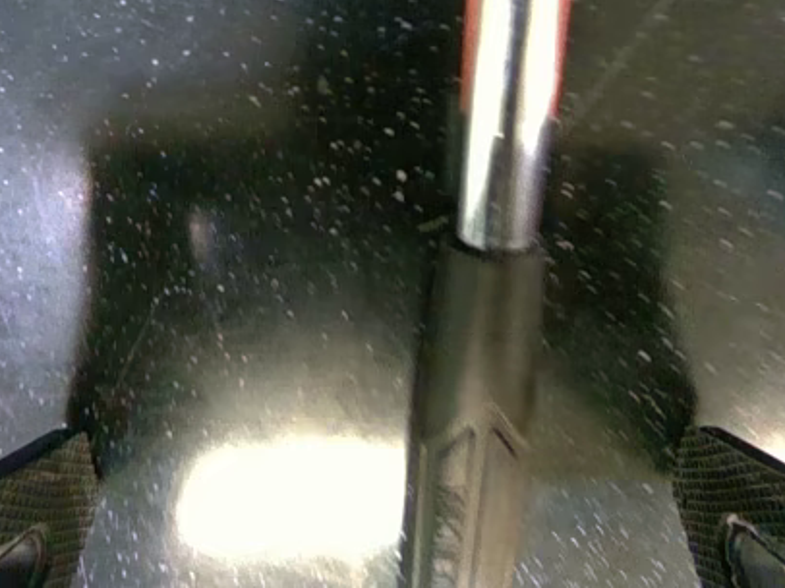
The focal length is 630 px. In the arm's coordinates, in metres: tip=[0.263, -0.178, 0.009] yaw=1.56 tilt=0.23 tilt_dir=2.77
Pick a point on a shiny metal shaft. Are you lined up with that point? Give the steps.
Shiny metal shaft: at (515, 66)
Where the gripper would land: (391, 424)
Offset right in the image ≈ 0.016 m
Offset up in the image ≈ 0.055 m
Image right, in the arm's axes = (cos(yaw), sin(yaw)) = (cos(1.56), sin(1.56)) = (0.011, 1.000)
Image up, in the arm's axes = (-sin(yaw), cos(yaw)) = (-1.000, 0.011)
Move = offset right * image right + offset up * image up = 0.016 * (0.011, 1.000) + 0.055 * (-1.000, 0.011) = (-0.055, 0.017) m
New position = tip + move = (0.263, -0.178) + (-0.055, 0.017) = (0.208, -0.161) m
Distance to move = sqrt((-0.055)^2 + 0.017^2) = 0.058 m
Lined up (within 0.02 m)? 0.058 >= 0.02, so no
